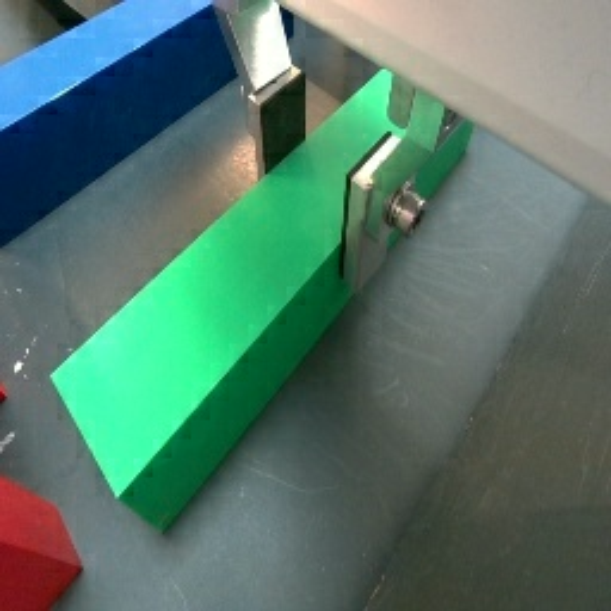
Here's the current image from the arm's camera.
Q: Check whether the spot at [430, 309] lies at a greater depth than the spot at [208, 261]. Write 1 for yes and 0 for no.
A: 1
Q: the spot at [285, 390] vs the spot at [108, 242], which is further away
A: the spot at [108, 242]
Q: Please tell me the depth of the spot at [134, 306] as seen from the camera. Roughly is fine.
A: 13 cm
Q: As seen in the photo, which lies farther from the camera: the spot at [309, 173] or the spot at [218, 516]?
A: the spot at [309, 173]
